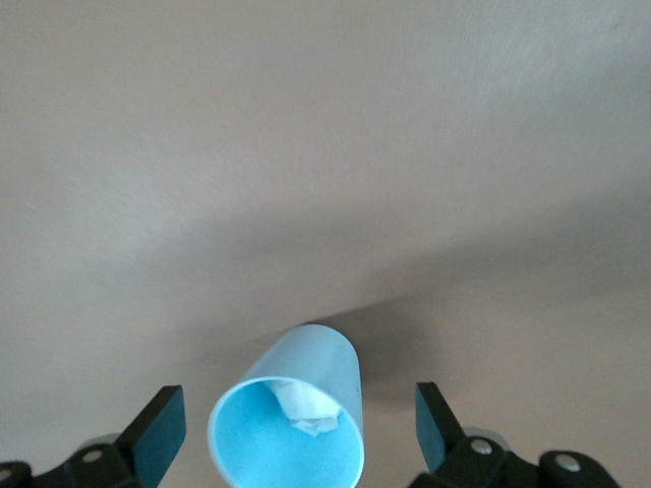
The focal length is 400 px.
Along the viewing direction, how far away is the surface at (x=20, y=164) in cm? 26.5 cm
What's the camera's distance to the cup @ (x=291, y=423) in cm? 22.1 cm
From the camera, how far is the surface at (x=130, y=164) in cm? 25.3 cm
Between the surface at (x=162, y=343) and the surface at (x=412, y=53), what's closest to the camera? the surface at (x=412, y=53)
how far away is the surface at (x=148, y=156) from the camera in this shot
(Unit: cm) 25.0 cm
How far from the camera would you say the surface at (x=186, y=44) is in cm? 22.9 cm
